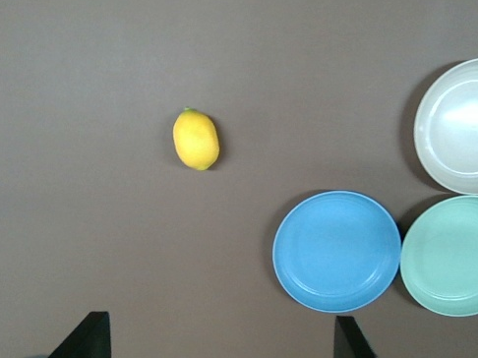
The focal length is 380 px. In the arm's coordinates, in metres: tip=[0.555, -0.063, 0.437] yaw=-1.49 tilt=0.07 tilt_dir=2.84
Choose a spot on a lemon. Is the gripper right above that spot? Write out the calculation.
Lemon: pixel (197, 144)
Where the gripper would land: (247, 188)
Error right in the picture ≈ -0.067 m
Error up in the picture ≈ 0.073 m
Picture right, in the arm's axes = (cos(yaw), sin(yaw)) = (cos(-1.49), sin(-1.49)) = (0.081, -0.997)
Picture up, in the arm's axes = (-sin(yaw), cos(yaw)) = (0.997, 0.081)
Move = error right × picture right + error up × picture up = -0.067 × (0.081, -0.997) + 0.073 × (0.997, 0.081) = (0.067, 0.073) m
New position = tip + move = (0.555, -0.063) + (0.067, 0.073) = (0.622, 0.010) m
Length of the move = √(0.067² + 0.073²) = 0.099 m
Lined up (within 0.02 m)? 0.099 ≥ 0.02, so no
